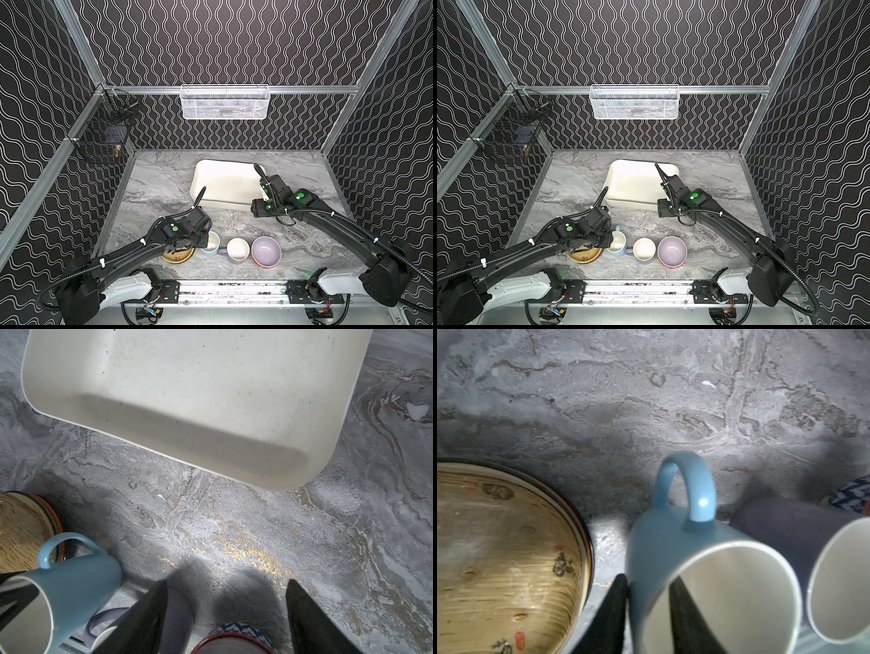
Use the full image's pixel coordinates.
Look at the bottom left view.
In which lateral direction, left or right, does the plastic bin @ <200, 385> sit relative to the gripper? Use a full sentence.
To grasp the plastic bin @ <200, 385>, the jaws have to slide left.
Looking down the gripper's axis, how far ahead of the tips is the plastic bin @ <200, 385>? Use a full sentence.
Depth-wise, along the approach, the plastic bin @ <200, 385> lies in front of the fingers by 22.6cm.
